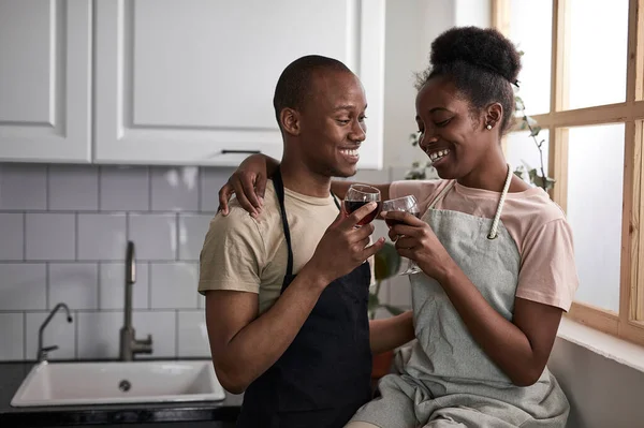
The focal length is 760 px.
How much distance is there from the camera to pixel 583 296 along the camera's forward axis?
6.79 ft

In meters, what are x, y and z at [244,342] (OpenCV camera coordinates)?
(-0.14, 0.23, 1.37)

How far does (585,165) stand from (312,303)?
1.01m

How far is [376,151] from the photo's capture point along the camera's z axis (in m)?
2.28

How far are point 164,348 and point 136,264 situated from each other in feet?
1.02

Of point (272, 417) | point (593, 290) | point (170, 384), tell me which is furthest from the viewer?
point (170, 384)

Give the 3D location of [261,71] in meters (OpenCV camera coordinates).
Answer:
(-0.18, -0.42, 2.22)

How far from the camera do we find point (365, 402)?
5.32ft

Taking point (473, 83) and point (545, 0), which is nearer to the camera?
point (473, 83)

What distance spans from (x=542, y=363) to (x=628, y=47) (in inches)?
31.0

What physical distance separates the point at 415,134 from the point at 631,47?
2.77ft

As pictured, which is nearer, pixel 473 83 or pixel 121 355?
pixel 473 83

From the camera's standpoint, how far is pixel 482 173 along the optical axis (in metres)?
1.60

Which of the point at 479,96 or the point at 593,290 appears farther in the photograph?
the point at 593,290

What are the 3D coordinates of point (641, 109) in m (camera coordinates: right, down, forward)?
(0.72, -0.24, 1.71)

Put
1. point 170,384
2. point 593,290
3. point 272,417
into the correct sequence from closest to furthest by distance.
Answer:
point 272,417 < point 593,290 < point 170,384

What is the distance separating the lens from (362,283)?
65.3 inches

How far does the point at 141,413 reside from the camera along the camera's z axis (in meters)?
2.04

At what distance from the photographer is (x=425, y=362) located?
5.31 ft

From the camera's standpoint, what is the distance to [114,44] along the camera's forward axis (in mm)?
2150

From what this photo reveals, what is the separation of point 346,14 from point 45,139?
3.10ft

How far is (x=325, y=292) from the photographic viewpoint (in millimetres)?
1559

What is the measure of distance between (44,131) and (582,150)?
4.94ft
